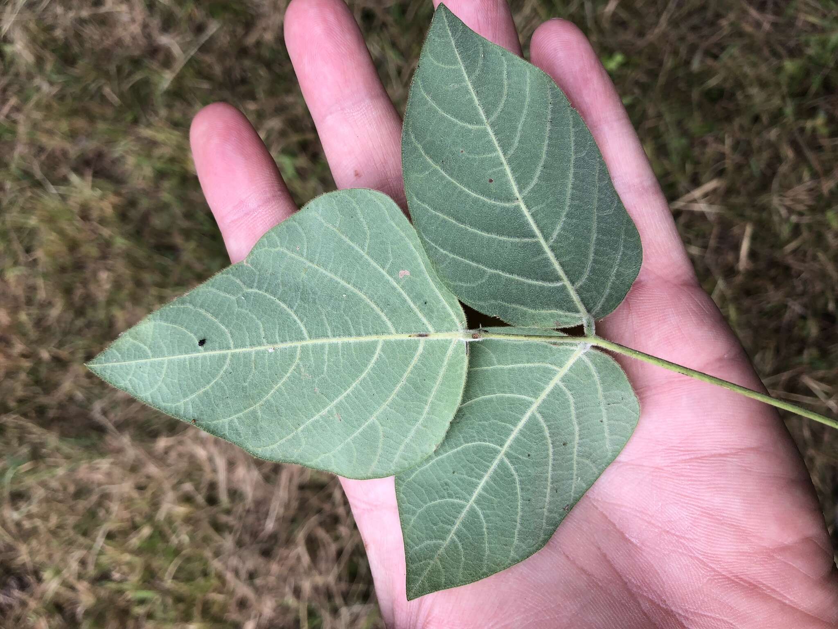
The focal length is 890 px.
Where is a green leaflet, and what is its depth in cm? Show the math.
Pixel: (309, 344)
Edges: (95, 371), (463, 324)
Apparent size = √((463 - 95)² + (371 - 324)²) = 371 px
Actual size ≈ 7.7 cm
Distance = focal length · actual size / apparent size = 890 · 7.7 / 371 = 18.5 cm
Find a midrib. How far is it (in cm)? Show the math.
Pixel: (296, 344)
Edges: (91, 364), (467, 330)
Apparent size = √((467 - 91)² + (364 - 330)²) = 378 px
Actual size ≈ 7.8 cm
Distance = focal length · actual size / apparent size = 890 · 7.8 / 378 = 18.4 cm
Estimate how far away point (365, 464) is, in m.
0.186
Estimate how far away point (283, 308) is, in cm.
18.2
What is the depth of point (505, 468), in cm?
18.8
